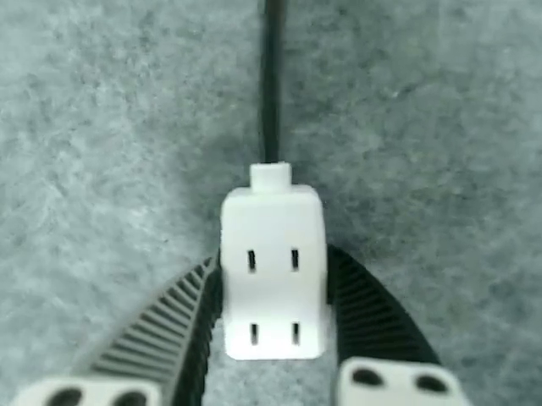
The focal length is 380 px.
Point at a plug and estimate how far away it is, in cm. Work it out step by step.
Location: (273, 255)
Endpoints: (270, 164), (276, 359)
Size in the image = √((276 − 270)² + (359 − 164)²) = 195 px
True size ≈ 5.6 cm
Depth = focal length × true size ÷ size in the image = 380 × 5.6 ÷ 195 = 10.9 cm
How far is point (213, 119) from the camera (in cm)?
11.6
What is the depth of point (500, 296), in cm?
12.4
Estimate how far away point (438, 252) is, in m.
0.122
